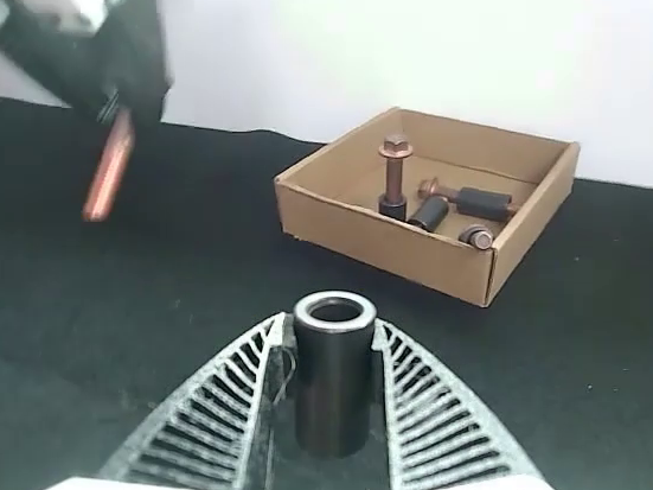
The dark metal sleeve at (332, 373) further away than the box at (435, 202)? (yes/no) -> No.
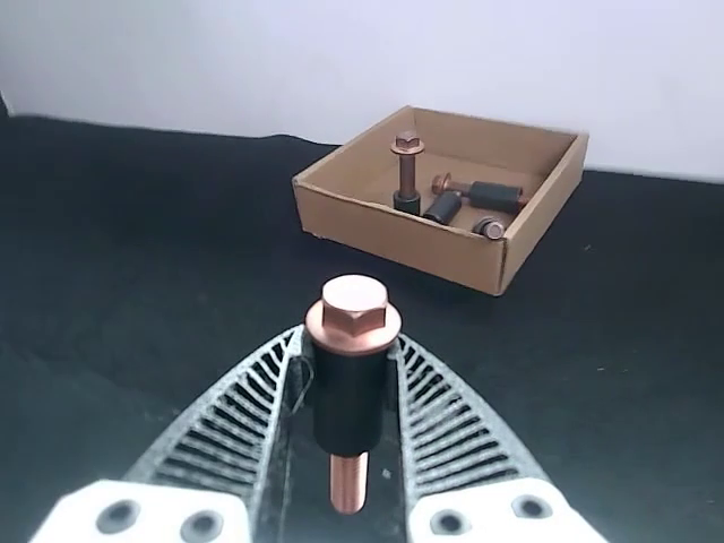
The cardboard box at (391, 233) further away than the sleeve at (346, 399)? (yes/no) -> Yes.
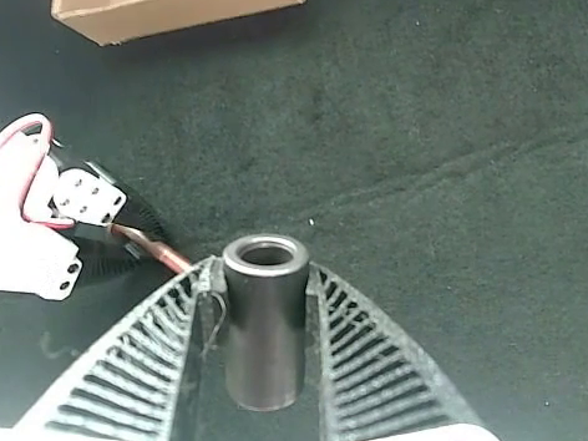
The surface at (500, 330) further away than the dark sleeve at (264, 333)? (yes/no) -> Yes.
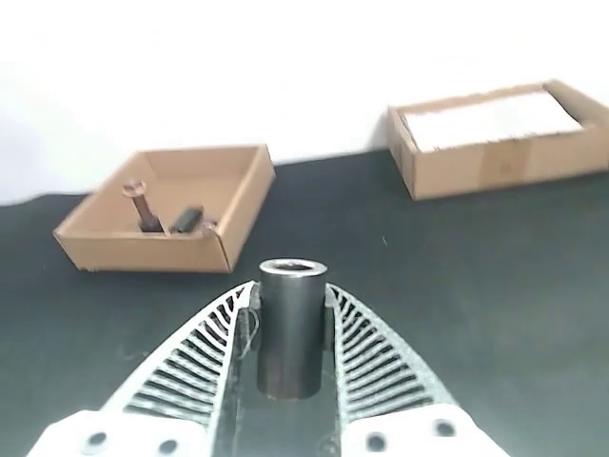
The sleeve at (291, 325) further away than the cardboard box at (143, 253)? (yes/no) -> No.
